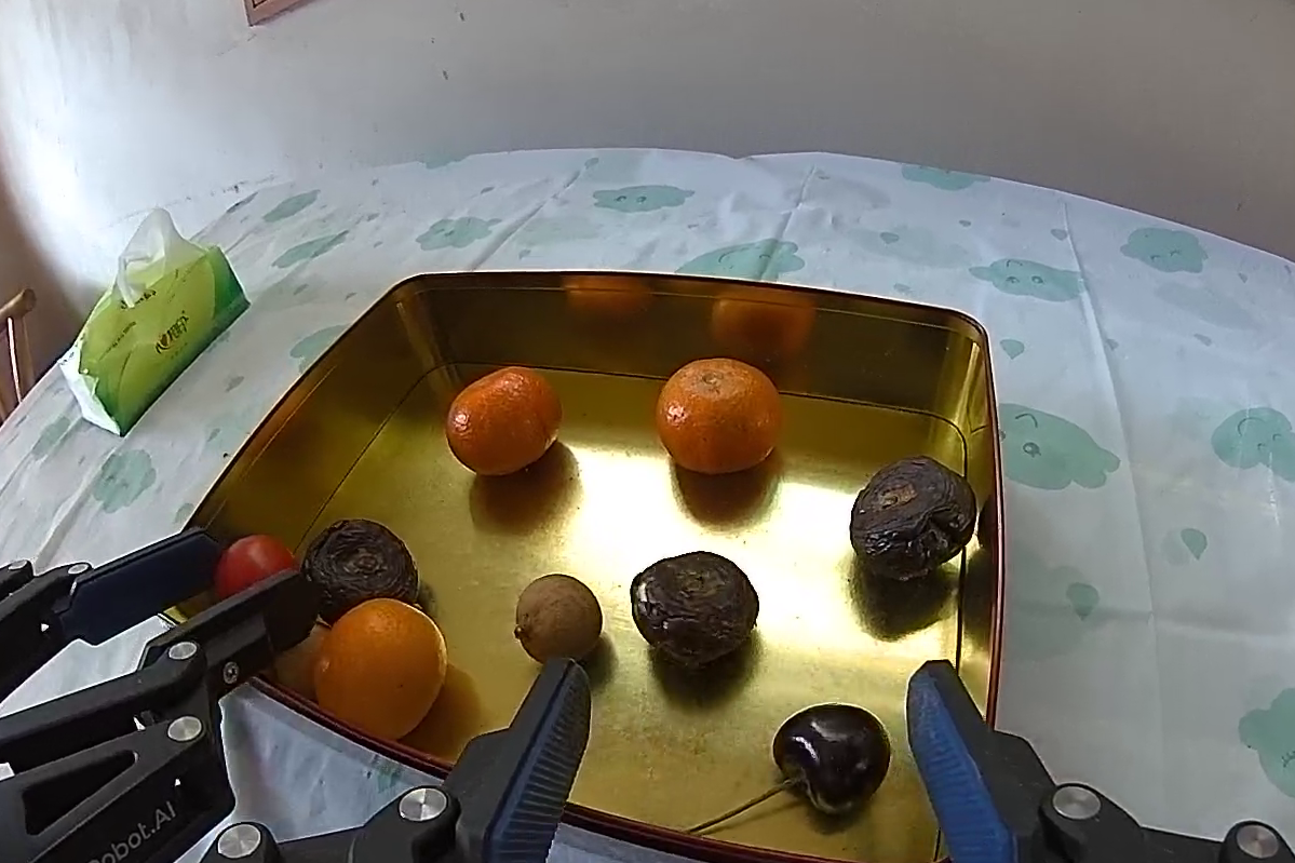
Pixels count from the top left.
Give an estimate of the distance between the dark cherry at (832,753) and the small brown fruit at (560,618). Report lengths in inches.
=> About 3.1 in
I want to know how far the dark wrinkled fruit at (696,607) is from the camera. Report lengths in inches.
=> About 6.8 in
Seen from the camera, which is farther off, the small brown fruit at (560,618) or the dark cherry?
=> The small brown fruit
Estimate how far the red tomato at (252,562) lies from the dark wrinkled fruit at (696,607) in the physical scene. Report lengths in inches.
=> About 5.2 in
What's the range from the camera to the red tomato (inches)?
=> About 6.0 in
